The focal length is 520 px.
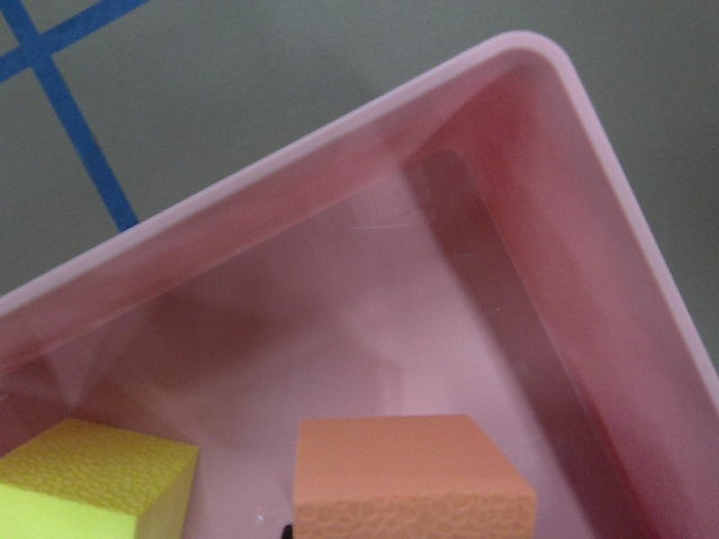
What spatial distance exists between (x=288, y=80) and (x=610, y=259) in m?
0.153

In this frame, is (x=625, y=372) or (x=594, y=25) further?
(x=594, y=25)

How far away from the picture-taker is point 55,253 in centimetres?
23.4

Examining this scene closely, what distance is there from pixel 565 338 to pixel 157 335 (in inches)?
7.11

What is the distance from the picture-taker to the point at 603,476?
237mm

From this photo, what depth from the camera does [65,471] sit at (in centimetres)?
19.2

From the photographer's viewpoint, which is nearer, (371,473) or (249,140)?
(371,473)

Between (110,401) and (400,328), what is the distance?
136 mm

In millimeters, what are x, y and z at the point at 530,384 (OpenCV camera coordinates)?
(77, 53, 234)

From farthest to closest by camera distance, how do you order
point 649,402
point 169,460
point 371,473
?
1. point 169,460
2. point 649,402
3. point 371,473

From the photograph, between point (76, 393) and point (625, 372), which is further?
point (76, 393)

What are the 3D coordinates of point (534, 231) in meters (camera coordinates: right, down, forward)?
(0.066, -0.014, 0.197)

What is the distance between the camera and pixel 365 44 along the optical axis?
0.744ft

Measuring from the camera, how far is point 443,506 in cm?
11.4

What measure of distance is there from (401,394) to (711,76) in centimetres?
19.6

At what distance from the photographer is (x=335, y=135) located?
5.07 inches

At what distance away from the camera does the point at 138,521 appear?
0.176m

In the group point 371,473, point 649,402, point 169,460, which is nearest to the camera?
point 371,473

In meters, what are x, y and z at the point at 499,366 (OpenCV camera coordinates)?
(0.063, 0.045, 0.233)

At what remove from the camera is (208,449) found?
0.776ft

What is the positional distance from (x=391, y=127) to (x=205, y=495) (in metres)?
0.189

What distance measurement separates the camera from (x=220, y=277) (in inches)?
9.10

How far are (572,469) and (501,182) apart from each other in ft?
0.448
